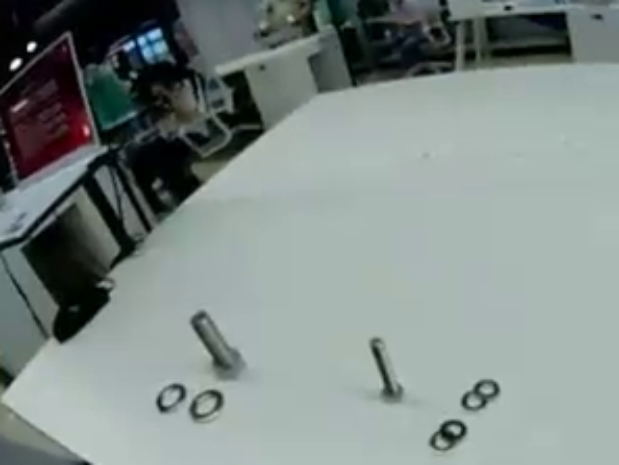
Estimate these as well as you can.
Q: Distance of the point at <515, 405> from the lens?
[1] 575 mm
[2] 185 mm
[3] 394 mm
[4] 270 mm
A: 4
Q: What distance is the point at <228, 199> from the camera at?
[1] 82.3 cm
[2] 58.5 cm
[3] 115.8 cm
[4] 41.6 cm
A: 1
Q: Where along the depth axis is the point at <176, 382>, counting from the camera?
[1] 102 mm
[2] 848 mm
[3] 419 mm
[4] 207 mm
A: 3
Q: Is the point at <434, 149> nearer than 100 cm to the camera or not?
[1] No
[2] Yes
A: 2
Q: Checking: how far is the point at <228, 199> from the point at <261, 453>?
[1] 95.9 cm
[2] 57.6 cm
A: 2
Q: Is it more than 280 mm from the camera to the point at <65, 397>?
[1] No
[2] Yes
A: 2
